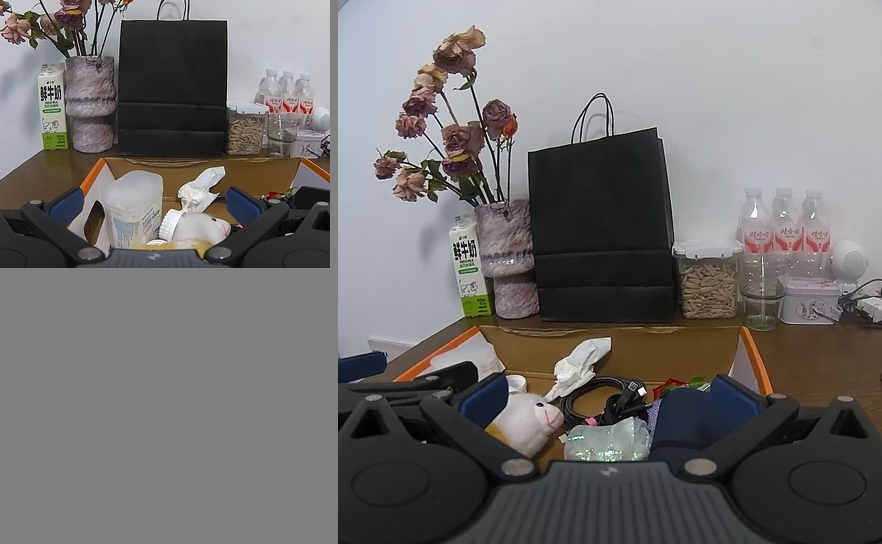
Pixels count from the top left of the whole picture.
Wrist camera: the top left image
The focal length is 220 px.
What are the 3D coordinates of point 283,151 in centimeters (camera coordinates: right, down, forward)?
(29.9, 4.4, 50.7)

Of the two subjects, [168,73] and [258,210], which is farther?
[168,73]

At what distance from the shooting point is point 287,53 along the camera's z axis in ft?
1.880

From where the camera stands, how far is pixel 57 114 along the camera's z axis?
53.5 centimetres

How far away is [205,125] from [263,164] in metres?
0.211

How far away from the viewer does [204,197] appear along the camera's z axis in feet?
1.006

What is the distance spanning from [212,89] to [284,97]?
246 millimetres

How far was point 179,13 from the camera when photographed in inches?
21.83

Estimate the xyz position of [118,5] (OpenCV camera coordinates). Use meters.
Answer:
(-0.084, -0.240, 0.362)

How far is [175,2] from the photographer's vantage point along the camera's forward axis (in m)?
0.545

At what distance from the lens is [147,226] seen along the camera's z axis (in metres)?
0.208

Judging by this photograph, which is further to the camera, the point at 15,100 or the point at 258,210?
the point at 15,100

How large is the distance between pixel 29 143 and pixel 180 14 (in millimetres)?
631

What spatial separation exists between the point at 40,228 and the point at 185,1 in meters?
0.632

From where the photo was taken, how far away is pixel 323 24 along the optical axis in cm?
53.9

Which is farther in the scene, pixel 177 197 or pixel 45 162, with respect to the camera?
pixel 45 162

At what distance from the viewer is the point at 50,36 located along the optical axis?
18.67 inches

